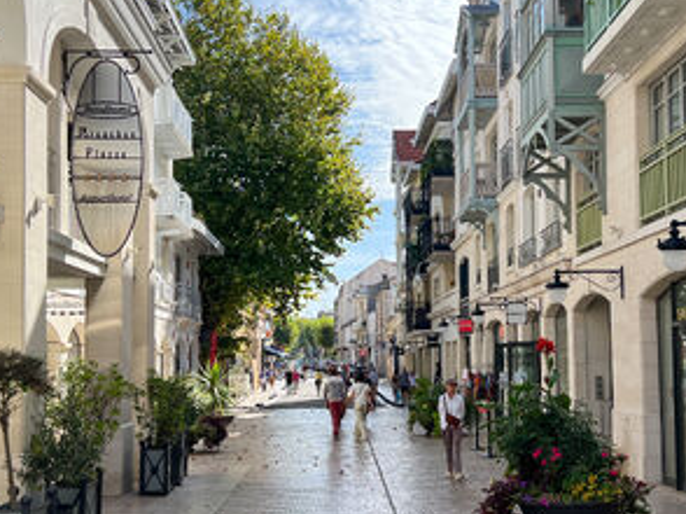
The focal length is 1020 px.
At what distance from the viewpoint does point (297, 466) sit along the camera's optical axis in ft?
66.6

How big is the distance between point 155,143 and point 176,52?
8614mm

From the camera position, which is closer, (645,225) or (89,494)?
(89,494)

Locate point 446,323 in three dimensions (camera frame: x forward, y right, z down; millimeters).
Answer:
(44272, 4528, 2906)

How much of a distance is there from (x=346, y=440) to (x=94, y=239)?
14.4 m

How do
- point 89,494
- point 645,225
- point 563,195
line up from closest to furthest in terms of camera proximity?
point 89,494 → point 645,225 → point 563,195

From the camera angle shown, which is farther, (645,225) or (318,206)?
(318,206)

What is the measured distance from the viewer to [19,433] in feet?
40.6

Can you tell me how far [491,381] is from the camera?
84.8 feet

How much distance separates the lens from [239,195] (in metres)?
32.3

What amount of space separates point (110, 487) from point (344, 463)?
18.3 feet

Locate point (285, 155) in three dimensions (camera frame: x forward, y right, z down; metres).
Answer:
(32.50, -1.78, -3.18)

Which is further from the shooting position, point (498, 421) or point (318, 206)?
point (318, 206)

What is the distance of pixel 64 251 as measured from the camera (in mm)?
14301

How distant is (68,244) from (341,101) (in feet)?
66.6

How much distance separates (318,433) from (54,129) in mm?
17105

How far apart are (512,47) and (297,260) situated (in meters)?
10.6

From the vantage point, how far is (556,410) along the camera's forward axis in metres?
11.1

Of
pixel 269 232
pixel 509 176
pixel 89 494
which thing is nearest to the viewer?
pixel 89 494

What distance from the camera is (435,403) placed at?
2622 centimetres

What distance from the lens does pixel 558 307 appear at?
22.5 m

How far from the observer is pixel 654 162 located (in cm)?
1583

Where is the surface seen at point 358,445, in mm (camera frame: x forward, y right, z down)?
(25020, 381, 4626)
